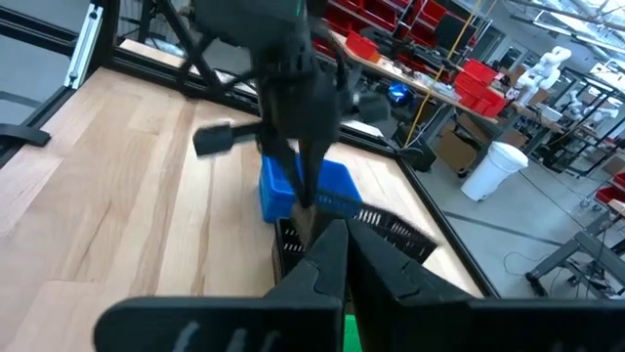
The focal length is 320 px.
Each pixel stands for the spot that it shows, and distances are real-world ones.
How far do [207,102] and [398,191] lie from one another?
1.528 ft

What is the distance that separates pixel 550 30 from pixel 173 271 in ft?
18.613

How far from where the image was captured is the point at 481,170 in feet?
9.291

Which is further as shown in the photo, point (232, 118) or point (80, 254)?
point (232, 118)

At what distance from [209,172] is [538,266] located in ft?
8.625

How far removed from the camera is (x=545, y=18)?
436.9 centimetres

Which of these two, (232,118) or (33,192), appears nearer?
(33,192)

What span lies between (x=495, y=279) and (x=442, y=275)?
6.180 ft

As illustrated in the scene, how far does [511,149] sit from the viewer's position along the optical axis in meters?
2.755

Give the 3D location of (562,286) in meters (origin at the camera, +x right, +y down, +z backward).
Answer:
(1.890, 0.815, -2.335)

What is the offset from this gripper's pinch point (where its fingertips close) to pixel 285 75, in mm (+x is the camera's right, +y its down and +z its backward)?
(-29, -98, -139)

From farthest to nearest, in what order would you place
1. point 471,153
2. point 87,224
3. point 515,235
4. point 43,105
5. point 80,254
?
1. point 471,153
2. point 515,235
3. point 43,105
4. point 87,224
5. point 80,254

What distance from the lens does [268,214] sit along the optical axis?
0.449 metres

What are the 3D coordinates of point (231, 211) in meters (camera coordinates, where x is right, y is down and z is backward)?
(-0.110, 0.048, -0.448)

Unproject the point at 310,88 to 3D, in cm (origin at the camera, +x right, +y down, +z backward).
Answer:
(0.0, -6.7, -23.8)

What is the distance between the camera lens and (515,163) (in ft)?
8.656

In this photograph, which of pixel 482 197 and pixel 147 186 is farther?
pixel 482 197

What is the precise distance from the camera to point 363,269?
7.8cm

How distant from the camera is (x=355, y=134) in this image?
851 millimetres

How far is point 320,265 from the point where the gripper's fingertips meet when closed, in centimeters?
4.0

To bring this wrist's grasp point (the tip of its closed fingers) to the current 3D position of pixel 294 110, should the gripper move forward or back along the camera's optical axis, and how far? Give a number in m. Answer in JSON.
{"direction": "forward", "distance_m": 0.142}

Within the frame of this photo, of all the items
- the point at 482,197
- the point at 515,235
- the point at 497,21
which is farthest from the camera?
the point at 497,21

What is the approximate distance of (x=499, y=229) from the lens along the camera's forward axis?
2.675 metres

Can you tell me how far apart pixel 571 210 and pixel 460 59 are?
2238 millimetres

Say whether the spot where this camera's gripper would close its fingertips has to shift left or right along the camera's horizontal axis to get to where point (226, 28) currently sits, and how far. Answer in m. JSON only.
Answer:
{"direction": "left", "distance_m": 0.065}

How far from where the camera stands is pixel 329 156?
710mm

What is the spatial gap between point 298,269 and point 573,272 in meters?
3.095
